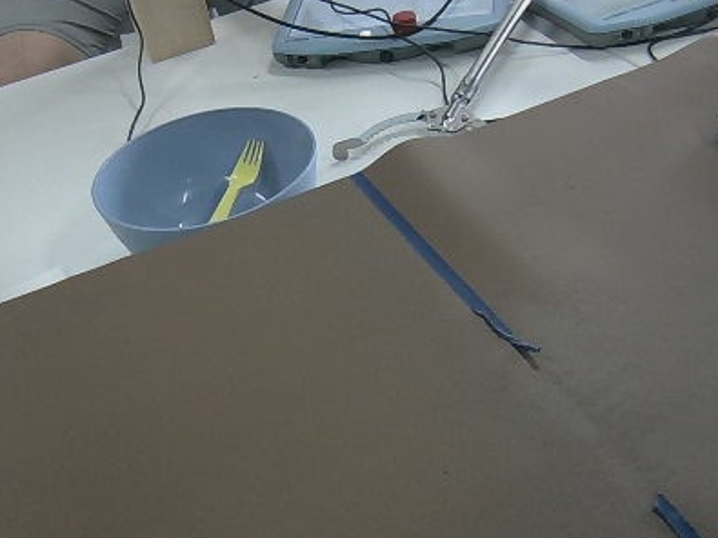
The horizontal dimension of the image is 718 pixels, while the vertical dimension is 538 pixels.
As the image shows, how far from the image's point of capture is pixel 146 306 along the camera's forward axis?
0.573 meters

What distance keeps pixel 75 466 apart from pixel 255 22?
869 millimetres

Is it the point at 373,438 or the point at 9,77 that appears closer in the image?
the point at 373,438

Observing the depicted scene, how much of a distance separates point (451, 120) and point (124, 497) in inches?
22.70

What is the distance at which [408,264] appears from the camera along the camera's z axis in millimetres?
567

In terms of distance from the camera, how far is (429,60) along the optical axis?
1.030 meters

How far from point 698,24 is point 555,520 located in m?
0.761

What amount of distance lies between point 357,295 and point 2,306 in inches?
10.12

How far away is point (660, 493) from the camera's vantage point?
0.402m

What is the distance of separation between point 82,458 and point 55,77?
2.717 ft

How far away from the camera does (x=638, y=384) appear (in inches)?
18.04

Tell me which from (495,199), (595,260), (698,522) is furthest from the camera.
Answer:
(495,199)

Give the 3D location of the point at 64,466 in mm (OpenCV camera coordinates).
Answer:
(-167, 112, 469)

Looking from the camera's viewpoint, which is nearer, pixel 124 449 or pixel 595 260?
pixel 124 449

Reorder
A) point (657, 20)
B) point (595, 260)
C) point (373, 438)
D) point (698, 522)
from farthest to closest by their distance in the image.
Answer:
point (657, 20)
point (595, 260)
point (373, 438)
point (698, 522)

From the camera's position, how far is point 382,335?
0.517 metres

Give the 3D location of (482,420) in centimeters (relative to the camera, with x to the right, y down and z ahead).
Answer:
(6.7, 8.2, 45.3)

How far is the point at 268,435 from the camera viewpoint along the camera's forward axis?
466 mm

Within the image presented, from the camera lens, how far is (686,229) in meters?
0.555

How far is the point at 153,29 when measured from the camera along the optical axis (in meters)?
1.131

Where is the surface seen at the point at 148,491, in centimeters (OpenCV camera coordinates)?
(-11.4, 12.0, 44.6)

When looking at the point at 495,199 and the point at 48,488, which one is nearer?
the point at 48,488

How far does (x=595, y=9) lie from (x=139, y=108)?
55.5cm
